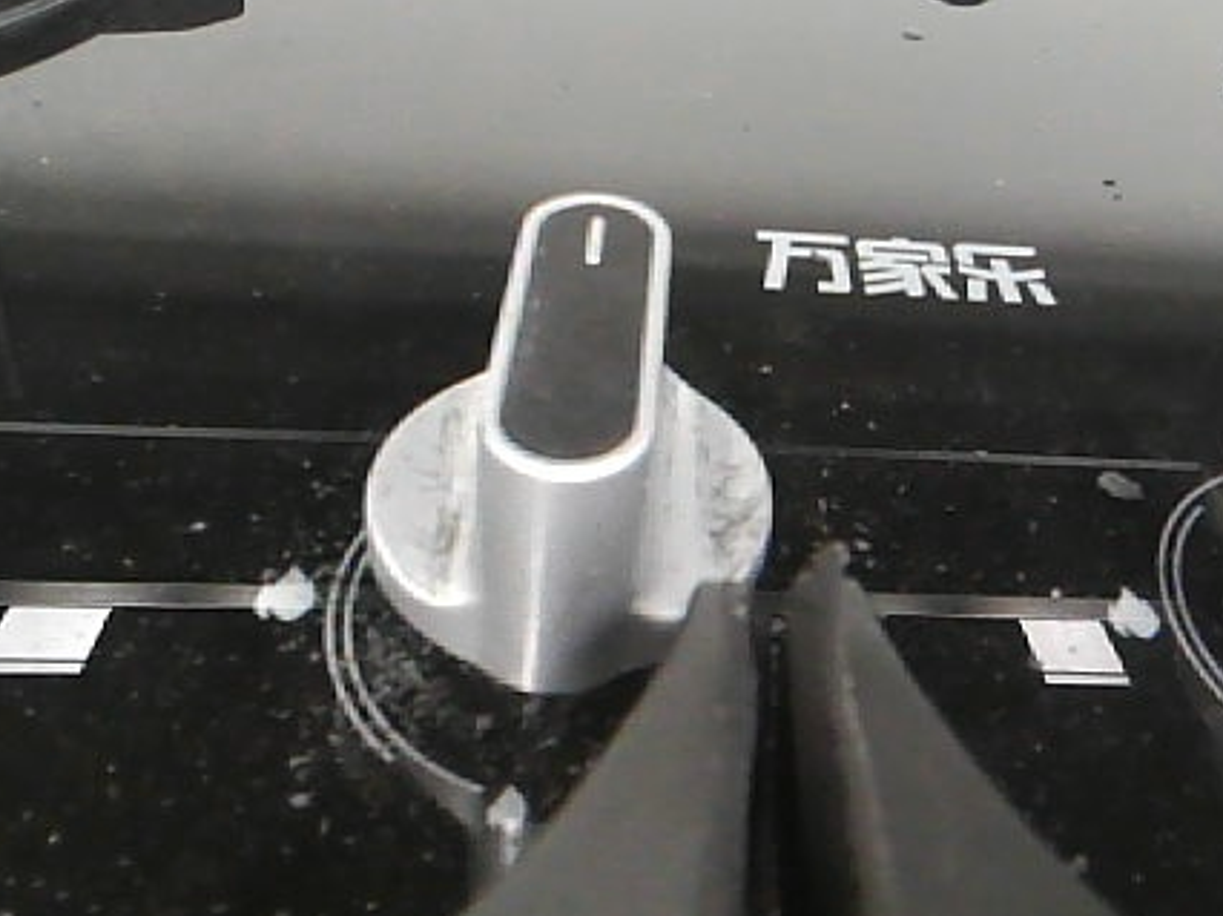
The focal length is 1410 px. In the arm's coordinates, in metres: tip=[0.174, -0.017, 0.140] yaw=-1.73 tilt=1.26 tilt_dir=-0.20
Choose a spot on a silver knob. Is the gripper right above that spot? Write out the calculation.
Silver knob: pixel (575, 455)
Going straight down, the gripper lands at: (726, 897)
Offset right in the image ≈ -0.019 m
Offset up in the image ≈ 0.016 m
Image right, in the arm's axes = (cos(yaw), sin(yaw)) = (cos(-1.73), sin(-1.73)) = (-0.159, -0.987)
Image up, in the arm's axes = (-sin(yaw), cos(yaw)) = (0.987, -0.159)
Move = offset right * image right + offset up * image up = -0.019 * (-0.159, -0.987) + 0.016 * (0.987, -0.159) = (0.019, 0.016) m
New position = tip + move = (0.174, -0.017) + (0.019, 0.016) = (0.193, -0.001) m
Distance to move = sqrt(0.019^2 + 0.016^2) = 0.025 m
Lined up (within 0.02 m)? 0.025 >= 0.02, so no
